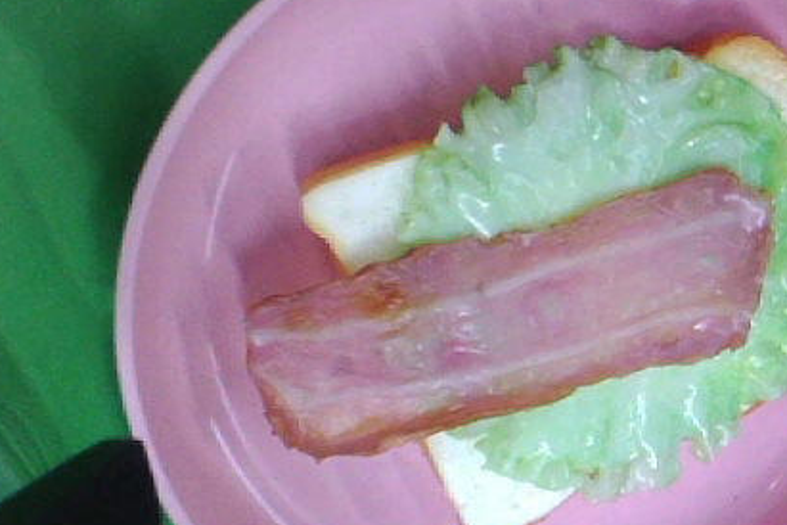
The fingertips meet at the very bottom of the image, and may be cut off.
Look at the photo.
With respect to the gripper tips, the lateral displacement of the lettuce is 2cm right.
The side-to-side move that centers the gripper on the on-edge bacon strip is 2cm left.
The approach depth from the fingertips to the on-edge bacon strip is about 10cm.
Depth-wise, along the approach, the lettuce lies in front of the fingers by 12cm.
